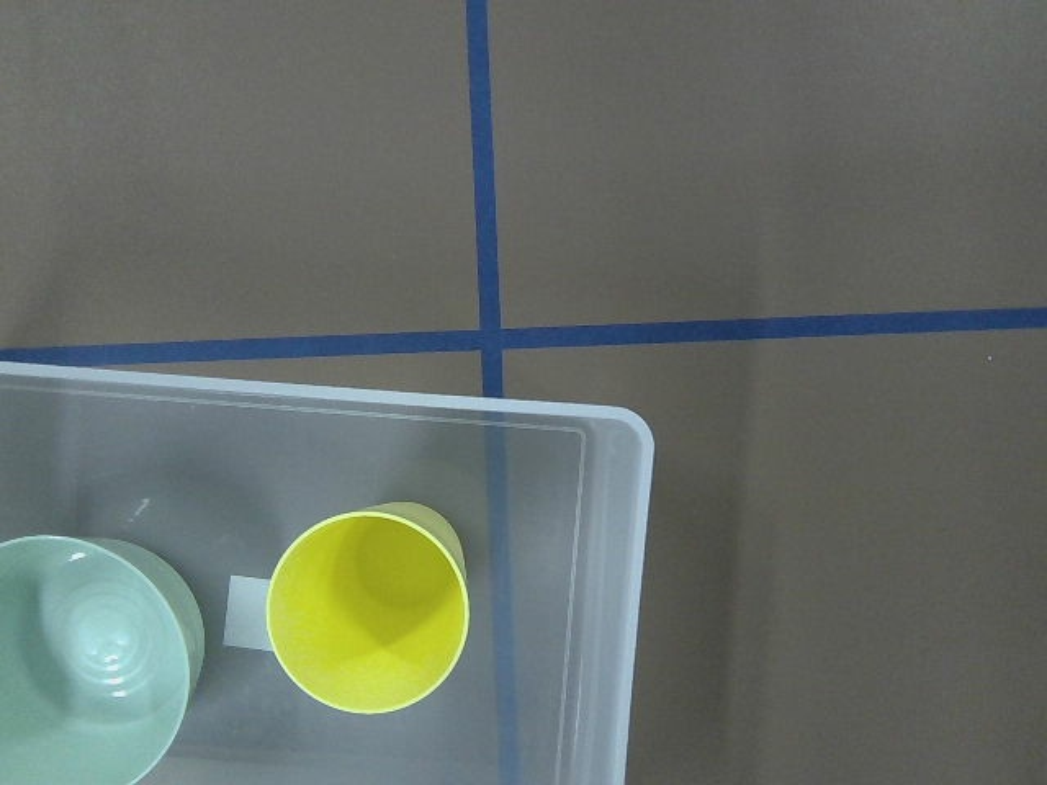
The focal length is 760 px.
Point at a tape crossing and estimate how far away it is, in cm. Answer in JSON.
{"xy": [486, 340], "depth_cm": 36.5}
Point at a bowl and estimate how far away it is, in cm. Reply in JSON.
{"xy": [80, 653], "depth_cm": 37.1}
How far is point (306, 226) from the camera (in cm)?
36.3
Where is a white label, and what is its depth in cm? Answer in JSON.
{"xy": [247, 614], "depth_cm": 37.1}
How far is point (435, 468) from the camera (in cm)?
36.7
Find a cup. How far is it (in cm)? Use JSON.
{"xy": [367, 610], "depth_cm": 35.4}
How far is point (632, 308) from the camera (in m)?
0.36
